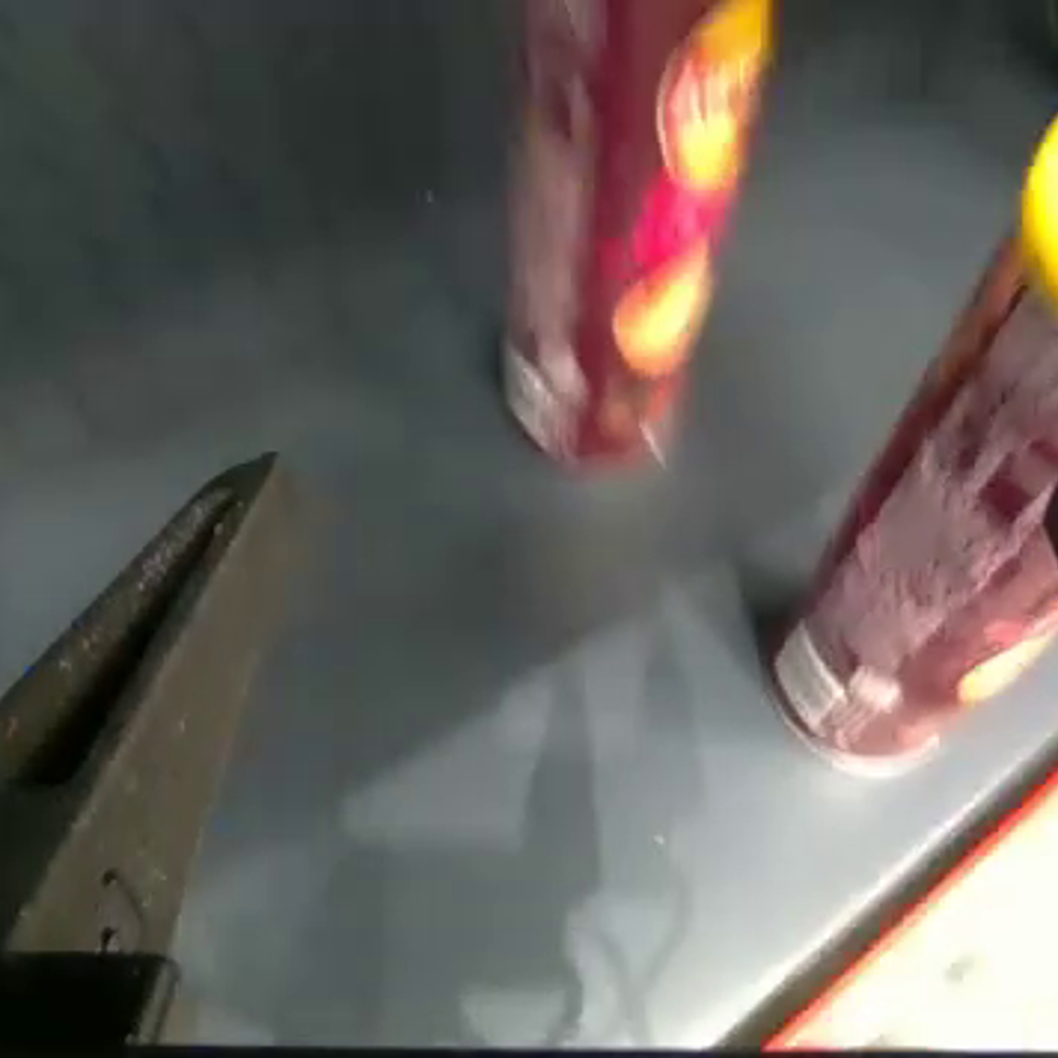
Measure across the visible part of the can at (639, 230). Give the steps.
Physical size ~ 6.5 cm
Endpoints: (513, 222), (721, 236)
Size in pixels = sqrt((721 - 513)**2 + (236 - 222)**2) = 208 px
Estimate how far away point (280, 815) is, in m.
0.306
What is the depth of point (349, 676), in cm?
33.2
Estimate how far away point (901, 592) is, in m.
0.244
